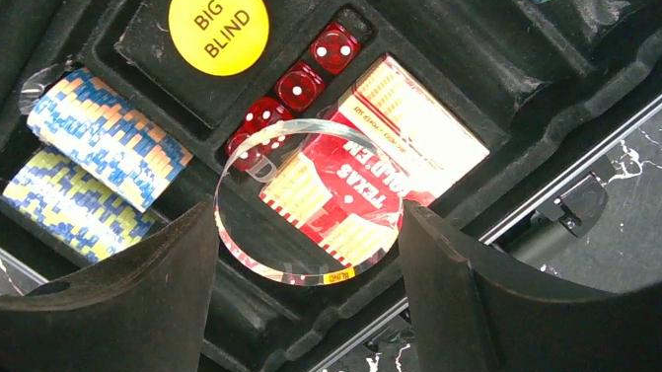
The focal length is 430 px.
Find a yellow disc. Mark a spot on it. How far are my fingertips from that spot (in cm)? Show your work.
Where the fingertips would meet: at (311, 206), depth ~ 14.9 cm
Yellow disc: at (218, 18), depth ~ 20.2 cm
Ahead = object depth - fingertip depth = 20.2 - 14.9 = 5.3 cm
Right of the fingertips ~ -4.4 cm
Down from the fingertips ~ -8.2 cm
Total distance = sqrt(ahead**2 + right**2 + down**2) = sqrt(5.3**2 + (-4.4)**2 + (-8.2)**2) = 10.7 cm
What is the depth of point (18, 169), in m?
0.224
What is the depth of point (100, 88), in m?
0.201
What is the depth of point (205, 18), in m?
0.202
